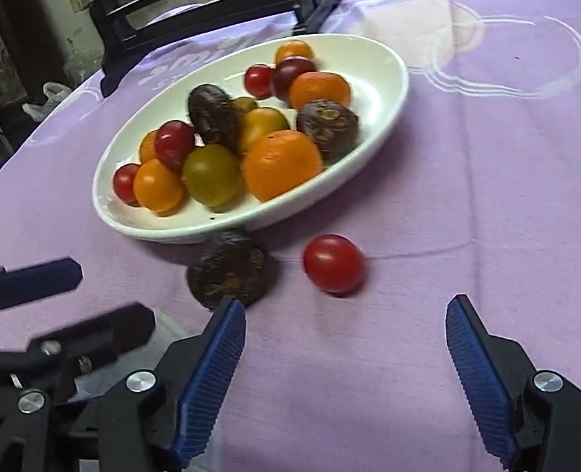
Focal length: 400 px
(1) I want to know how far the surface at (x=356, y=163) is from the camera. Use millimetres. Use a full sentence.
Solution: The camera is separated from the surface at (x=356, y=163) by 211 mm.
(2) The surface at (x=82, y=89) closer than the surface at (x=92, y=57)?
Solution: yes
(3) Work out how far the surface at (x=516, y=97) is from the camera's viewpoint. Use millimetres. Use a full sentence.
Solution: The camera is separated from the surface at (x=516, y=97) by 236 mm.
